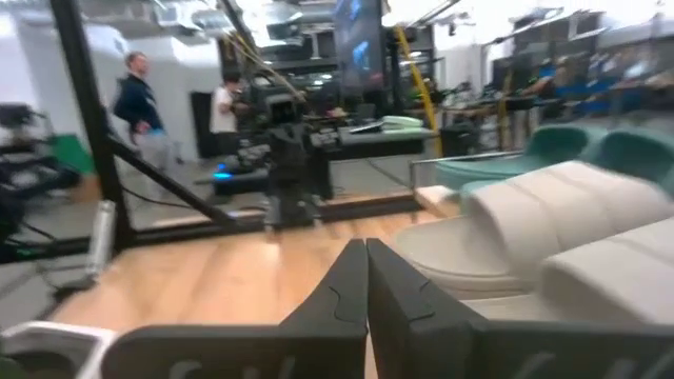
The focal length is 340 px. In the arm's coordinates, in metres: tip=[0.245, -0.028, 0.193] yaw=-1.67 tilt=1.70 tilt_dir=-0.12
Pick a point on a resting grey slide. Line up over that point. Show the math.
Resting grey slide: pixel (560, 206)
Going straight down, the gripper lands: below the picture
Error right in the picture ≈ 0.103 m
Error up in the picture ≈ 0.063 m
Picture right, in the arm's axes = (cos(yaw), sin(yaw)) = (cos(-1.67), sin(-1.67)) = (-0.099, -0.995)
Picture up, in the arm's axes = (-sin(yaw), cos(yaw)) = (0.995, -0.099)
Move = error right × picture right + error up × picture up = 0.103 × (-0.099, -0.995) + 0.063 × (0.995, -0.099) = (0.052, -0.109) m
Target = tip + move = (0.245, -0.028) + (0.052, -0.109) = (0.297, -0.137) m
Length of the move = √(0.052² + (-0.109)²) = 0.121 m
Lined up before moving (within 0.02 m)? 0.121 ≥ 0.02, so no
